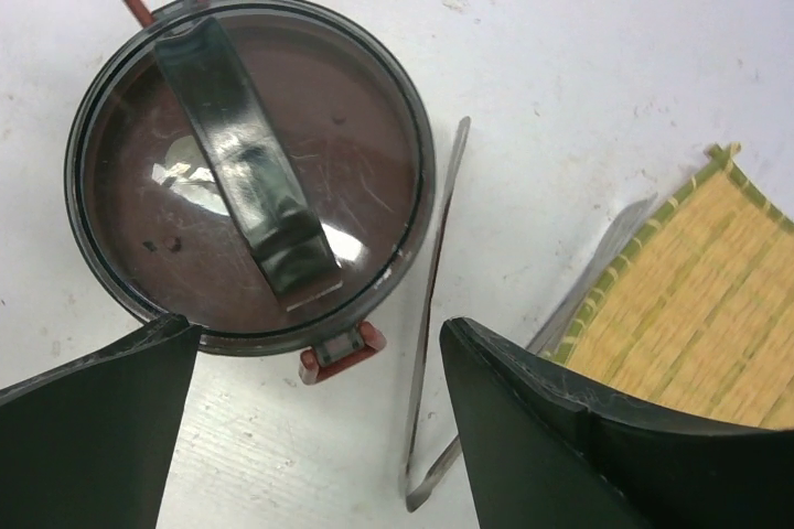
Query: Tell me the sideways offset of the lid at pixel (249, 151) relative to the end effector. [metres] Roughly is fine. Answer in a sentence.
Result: The lateral shift required before the jaws line up with the lid at pixel (249, 151) is 0.02 m left.
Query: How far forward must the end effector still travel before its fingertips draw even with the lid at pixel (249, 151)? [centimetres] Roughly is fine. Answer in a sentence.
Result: The approach depth from the fingertips to the lid at pixel (249, 151) is about 4 cm.
